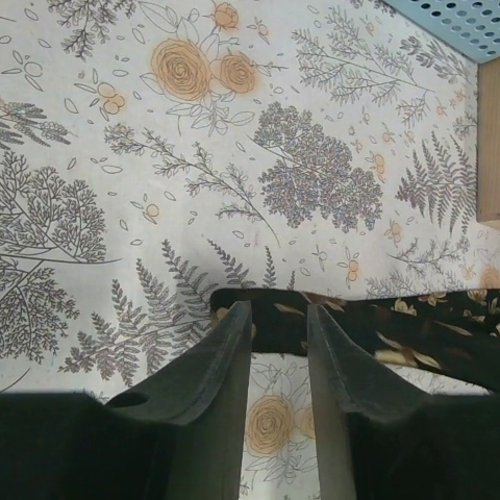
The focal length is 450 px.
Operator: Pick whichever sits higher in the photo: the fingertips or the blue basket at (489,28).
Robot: the blue basket at (489,28)
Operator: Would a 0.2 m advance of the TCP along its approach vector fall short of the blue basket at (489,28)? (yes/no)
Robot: yes
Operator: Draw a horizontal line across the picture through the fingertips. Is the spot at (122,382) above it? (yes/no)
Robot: no
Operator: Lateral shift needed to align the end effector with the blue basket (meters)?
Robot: right 0.189
